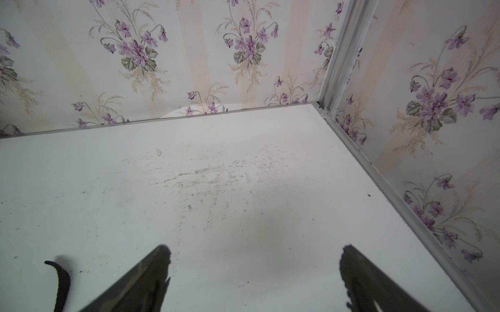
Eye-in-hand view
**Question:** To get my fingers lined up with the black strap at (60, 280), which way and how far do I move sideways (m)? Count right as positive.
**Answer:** -0.21

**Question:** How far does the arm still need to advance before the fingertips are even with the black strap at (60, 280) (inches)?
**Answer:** 2

